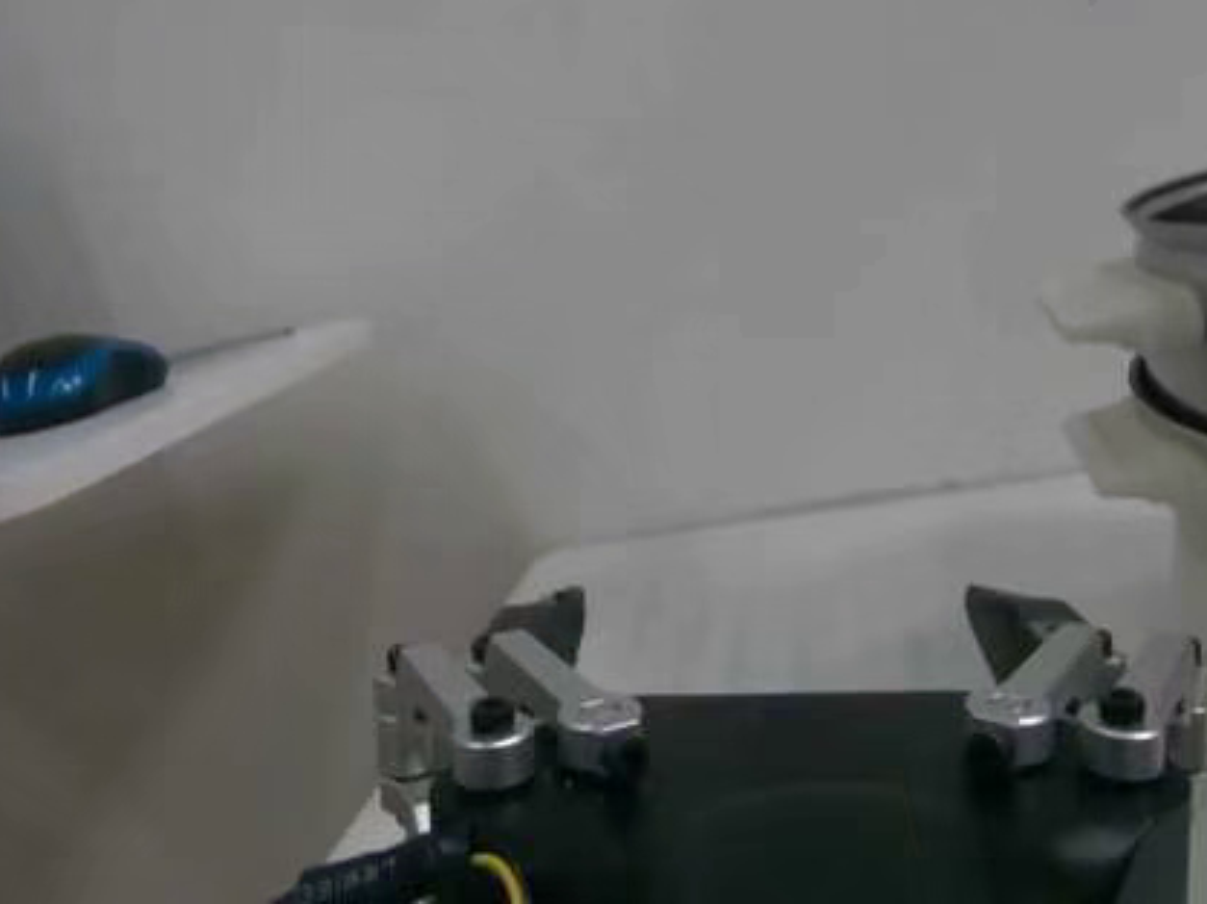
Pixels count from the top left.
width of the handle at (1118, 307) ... 0.06 m.
